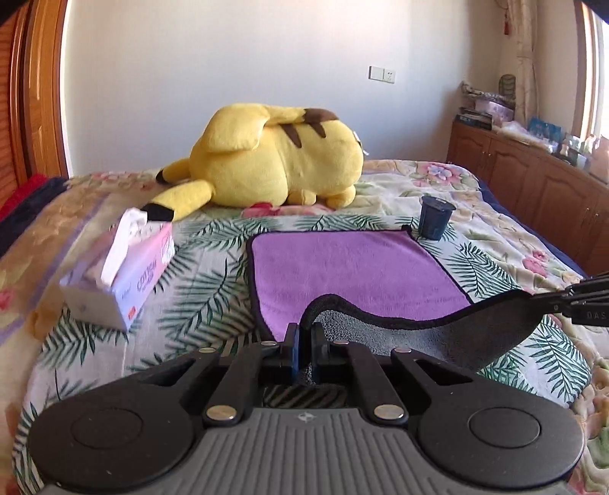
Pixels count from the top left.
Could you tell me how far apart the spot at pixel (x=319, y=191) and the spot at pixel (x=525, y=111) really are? about 161.8 cm
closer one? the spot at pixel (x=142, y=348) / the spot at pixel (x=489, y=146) the spot at pixel (x=142, y=348)
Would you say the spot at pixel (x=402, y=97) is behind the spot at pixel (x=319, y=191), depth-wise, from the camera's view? yes
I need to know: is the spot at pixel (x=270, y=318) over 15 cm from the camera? yes
